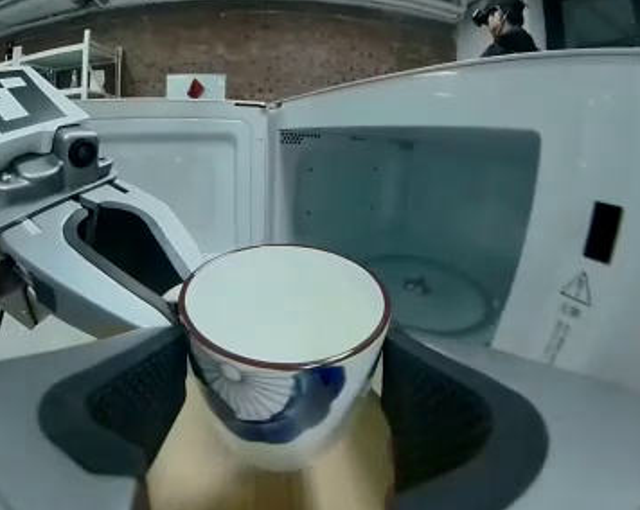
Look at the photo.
Q1. Tell me which of the spot at (x=266, y=49) and the spot at (x=443, y=205) sits nearer to the lens.
A1. the spot at (x=443, y=205)

Q2. what depth is the spot at (x=466, y=94) at
A2. 0.12 meters

Q3. For this image, determine the depth of the spot at (x=371, y=61).
A3. 2.52 meters

Q4. camera to the spot at (x=382, y=18) distance pls
A4. 2.31 meters

Q5. The spot at (x=462, y=36) is how far from the camera?
A5. 2.37 meters

Q6. How far away does the spot at (x=274, y=381) sit from the point where this was shot?
A6. 0.07 meters

